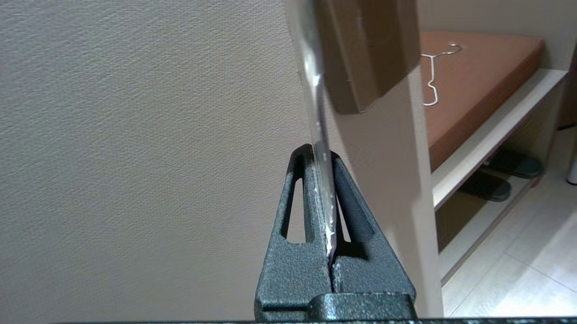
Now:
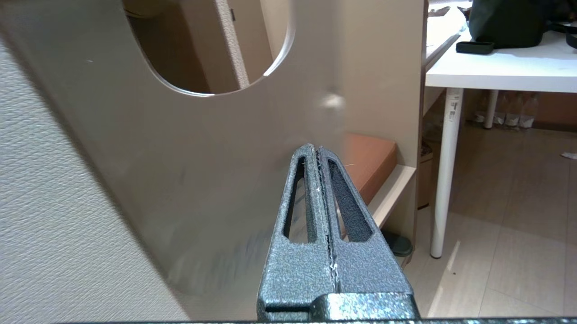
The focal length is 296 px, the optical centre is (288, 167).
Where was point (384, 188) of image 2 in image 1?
[516, 96]
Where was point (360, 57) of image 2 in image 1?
out of view
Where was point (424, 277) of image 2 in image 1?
[552, 203]
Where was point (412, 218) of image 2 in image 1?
[548, 138]
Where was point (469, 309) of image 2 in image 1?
out of view
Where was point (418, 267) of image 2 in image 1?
[546, 192]
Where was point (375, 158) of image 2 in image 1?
[509, 60]
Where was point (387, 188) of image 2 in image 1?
[520, 96]
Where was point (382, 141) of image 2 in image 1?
[521, 39]
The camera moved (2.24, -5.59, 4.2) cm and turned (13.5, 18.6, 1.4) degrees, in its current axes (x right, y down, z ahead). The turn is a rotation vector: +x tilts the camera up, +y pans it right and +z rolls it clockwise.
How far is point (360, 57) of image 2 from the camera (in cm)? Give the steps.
Match in image 1: out of view, so can't triangulate
Depth ~ 79.3 cm
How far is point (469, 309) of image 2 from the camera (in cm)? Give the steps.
Match in image 1: out of view, so can't triangulate
Depth ~ 92.9 cm
